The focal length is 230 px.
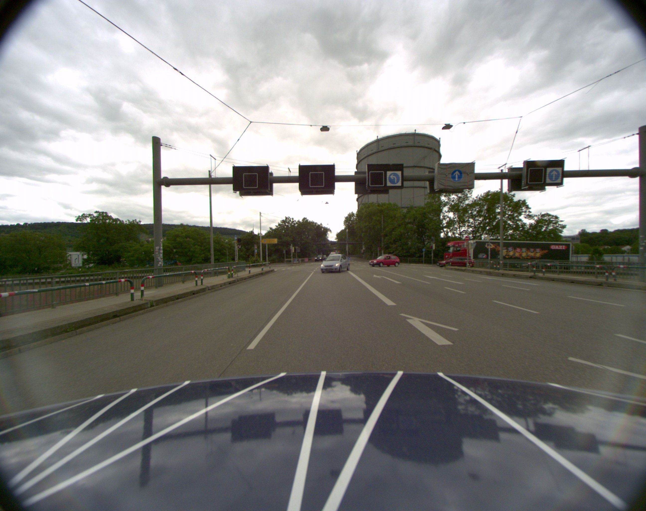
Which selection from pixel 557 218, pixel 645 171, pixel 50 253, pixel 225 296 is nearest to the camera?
pixel 225 296

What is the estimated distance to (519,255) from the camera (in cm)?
3225

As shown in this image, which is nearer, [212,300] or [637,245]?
[212,300]

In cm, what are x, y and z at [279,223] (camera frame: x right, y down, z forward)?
(-1334, -1023, 6692)

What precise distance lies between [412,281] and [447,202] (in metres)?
34.1

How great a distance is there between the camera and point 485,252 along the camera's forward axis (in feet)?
106

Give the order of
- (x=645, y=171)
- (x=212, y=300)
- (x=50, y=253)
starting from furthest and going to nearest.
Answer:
1. (x=50, y=253)
2. (x=645, y=171)
3. (x=212, y=300)

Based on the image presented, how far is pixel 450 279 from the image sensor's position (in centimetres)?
1609

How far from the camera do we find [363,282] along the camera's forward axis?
566 inches

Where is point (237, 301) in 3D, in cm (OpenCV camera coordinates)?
(-337, 168, 882)

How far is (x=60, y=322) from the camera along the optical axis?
240 inches

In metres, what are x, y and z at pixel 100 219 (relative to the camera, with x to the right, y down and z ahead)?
(-42.03, -7.25, 42.60)

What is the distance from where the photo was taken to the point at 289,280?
1576cm

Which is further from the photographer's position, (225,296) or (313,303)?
(225,296)

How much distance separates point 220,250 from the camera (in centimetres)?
4454

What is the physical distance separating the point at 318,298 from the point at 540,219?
163 ft

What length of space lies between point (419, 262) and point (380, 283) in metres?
30.5

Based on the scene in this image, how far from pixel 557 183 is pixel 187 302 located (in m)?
17.6

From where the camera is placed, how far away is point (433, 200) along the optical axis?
4458 centimetres

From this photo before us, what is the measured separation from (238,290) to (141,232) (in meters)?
52.9

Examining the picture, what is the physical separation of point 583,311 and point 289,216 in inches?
2458

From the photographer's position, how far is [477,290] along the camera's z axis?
10697 mm

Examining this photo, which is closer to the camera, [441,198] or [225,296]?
[225,296]
